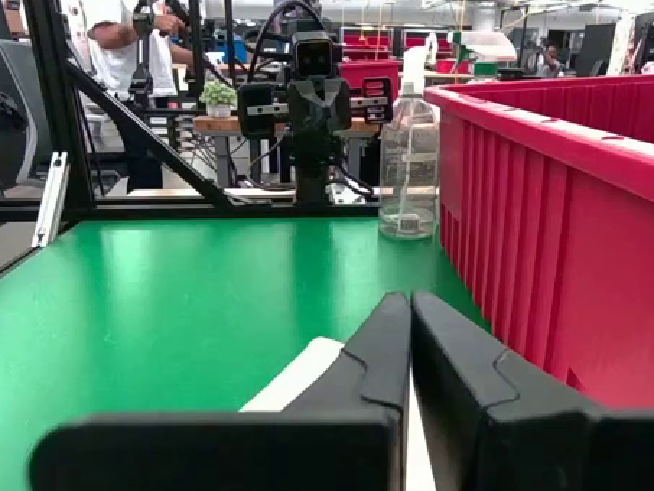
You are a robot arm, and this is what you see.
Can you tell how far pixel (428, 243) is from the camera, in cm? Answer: 64.2 centimetres
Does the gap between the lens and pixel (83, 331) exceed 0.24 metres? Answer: Yes
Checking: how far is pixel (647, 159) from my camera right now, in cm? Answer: 17.1 centimetres
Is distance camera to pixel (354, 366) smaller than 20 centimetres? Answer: Yes
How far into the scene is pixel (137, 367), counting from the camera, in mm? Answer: 383 millimetres
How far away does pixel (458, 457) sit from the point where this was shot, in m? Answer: 0.070 metres
